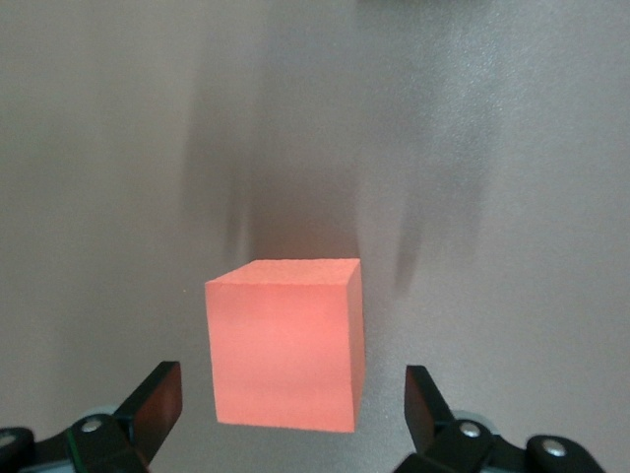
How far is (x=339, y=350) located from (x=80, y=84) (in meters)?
0.212

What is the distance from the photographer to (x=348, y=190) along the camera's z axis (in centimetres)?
20.1

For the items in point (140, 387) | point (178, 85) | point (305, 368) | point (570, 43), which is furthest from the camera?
point (178, 85)

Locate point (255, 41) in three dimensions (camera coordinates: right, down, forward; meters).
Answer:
(-0.033, -0.105, 0.201)

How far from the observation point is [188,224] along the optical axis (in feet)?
0.721

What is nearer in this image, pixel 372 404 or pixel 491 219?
pixel 491 219

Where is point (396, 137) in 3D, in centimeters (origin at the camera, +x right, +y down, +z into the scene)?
(4.0, -5.2, 19.4)

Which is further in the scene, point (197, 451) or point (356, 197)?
point (197, 451)

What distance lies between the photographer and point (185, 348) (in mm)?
230

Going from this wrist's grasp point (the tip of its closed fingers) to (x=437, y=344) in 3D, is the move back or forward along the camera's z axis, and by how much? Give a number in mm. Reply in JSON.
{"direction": "forward", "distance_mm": 38}

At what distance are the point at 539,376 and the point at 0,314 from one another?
1.087ft

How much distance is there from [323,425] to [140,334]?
13.8cm

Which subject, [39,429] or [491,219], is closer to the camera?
[491,219]

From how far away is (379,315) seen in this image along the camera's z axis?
0.206 meters

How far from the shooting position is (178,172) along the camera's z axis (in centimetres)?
21.7

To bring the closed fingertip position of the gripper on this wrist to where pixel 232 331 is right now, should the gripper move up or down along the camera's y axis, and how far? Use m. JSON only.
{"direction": "up", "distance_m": 0.025}

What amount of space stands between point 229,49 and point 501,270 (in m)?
0.183

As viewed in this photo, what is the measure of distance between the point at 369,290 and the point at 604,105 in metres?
0.141

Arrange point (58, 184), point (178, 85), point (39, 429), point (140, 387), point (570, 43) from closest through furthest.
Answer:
point (140, 387) → point (570, 43) → point (178, 85) → point (58, 184) → point (39, 429)

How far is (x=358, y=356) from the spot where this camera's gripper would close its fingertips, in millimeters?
34

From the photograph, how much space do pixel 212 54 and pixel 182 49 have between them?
1.8cm

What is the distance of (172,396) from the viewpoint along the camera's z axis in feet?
0.472

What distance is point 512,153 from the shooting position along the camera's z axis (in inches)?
7.28

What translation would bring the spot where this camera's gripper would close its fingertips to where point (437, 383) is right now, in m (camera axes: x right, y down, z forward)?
(0.075, 0.015, 0.041)

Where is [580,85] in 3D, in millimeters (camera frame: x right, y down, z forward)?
(122, -72, 176)

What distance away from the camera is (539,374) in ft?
0.641

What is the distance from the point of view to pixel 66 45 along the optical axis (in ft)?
0.721
